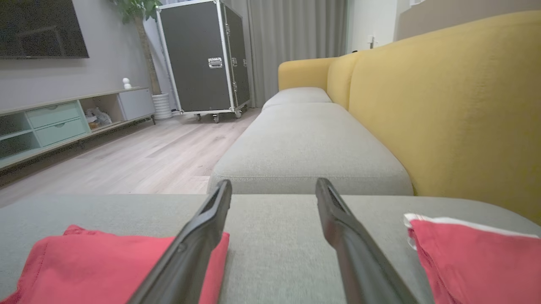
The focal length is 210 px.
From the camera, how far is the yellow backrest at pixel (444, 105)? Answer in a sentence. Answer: The yellow backrest at pixel (444, 105) sits about 449 mm away.
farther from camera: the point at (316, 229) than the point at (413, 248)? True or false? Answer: true
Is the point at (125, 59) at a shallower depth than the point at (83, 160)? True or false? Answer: false
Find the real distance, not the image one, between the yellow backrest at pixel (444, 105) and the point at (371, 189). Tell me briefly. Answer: 242 mm or so.
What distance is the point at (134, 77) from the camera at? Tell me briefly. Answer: Depth: 2852 mm.
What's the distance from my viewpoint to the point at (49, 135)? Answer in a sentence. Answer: I'd say 1614 mm.
